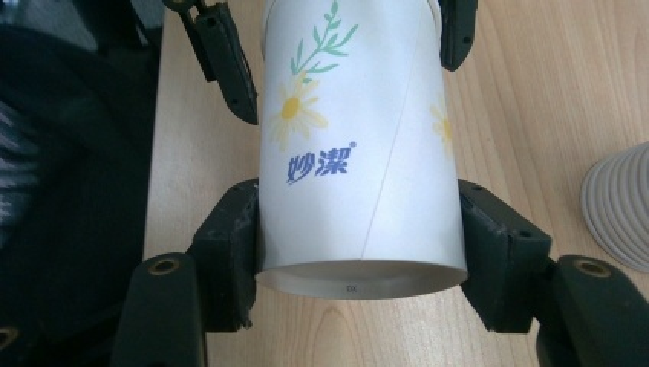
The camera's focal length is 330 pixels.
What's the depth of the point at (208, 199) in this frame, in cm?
It's 18.8 cm away.
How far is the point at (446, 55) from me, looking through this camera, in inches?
The depth is 5.1 in.
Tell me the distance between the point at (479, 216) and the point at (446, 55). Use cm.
That's roughly 7.8 cm.
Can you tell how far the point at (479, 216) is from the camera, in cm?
I'd say 7.8 cm.
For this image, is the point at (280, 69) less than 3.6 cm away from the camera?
no
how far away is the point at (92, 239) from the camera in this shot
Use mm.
Maybe 220 mm.
